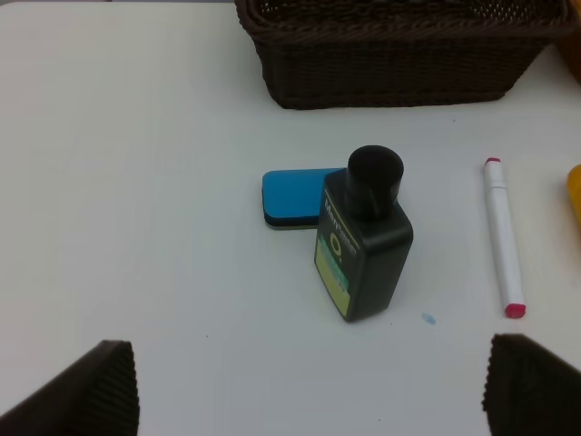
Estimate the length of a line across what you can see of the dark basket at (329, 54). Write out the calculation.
Physical size ≈ 24.6 cm
Edge pixels: (259, 54), (536, 54)
Apparent size = 536 − 259 = 277 px
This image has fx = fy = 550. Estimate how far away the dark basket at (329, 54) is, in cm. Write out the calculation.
Depth = focal length × physical size / apparent size = 550 × 24.6 / 277 = 48.8 cm
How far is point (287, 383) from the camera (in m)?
0.373
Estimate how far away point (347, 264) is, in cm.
35.3
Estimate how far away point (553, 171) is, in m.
0.501
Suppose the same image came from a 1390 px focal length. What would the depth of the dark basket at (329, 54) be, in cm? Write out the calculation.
Depth = focal length × physical size / apparent size = 1390 × 24.6 / 277 = 123.4 cm
